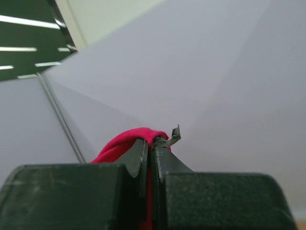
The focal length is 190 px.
The depth of the cloth at x=126, y=141 is 154 mm.
The estimated depth of the surface at x=52, y=153 from the camera is 973 mm.
Looking at the surface at x=106, y=81 and the surface at x=212, y=50, the camera sits closer to the surface at x=212, y=50.
The camera's distance to the surface at x=63, y=48 comes out to 3151 mm.
Between the surface at x=20, y=93 and the surface at x=295, y=98, the nearer to the camera turns out to be the surface at x=295, y=98.
Measured point to point, the cloth at x=126, y=141 and the surface at x=52, y=153 are 980 mm apart.
As the crow flies, the surface at x=20, y=93 to the surface at x=63, y=48 is 2623 mm.
